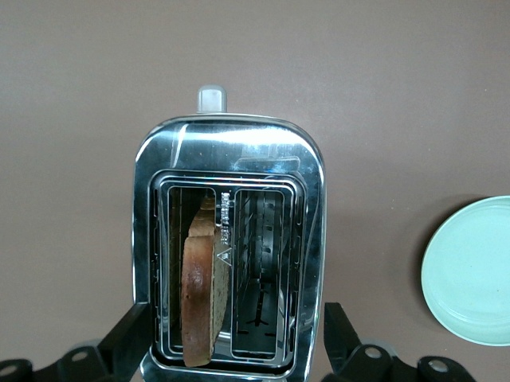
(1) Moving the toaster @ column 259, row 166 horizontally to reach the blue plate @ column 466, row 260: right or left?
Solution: right
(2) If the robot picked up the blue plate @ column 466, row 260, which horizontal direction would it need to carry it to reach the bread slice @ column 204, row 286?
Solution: left
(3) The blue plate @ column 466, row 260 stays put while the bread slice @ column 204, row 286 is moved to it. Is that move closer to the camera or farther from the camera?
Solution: farther
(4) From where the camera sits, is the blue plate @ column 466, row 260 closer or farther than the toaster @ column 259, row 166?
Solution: farther
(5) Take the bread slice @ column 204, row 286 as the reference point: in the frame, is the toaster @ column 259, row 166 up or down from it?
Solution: up
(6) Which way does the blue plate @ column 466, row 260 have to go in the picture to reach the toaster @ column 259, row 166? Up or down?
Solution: up
